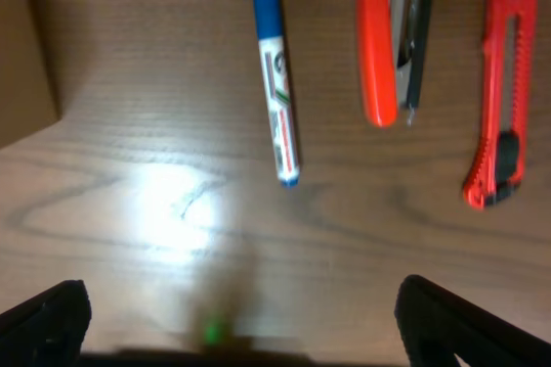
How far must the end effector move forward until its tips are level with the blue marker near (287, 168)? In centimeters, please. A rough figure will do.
14 cm.
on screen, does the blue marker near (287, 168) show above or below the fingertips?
Above.
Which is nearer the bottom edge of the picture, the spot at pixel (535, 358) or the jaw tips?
The spot at pixel (535, 358).
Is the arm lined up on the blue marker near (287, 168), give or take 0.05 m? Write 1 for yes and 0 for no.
1
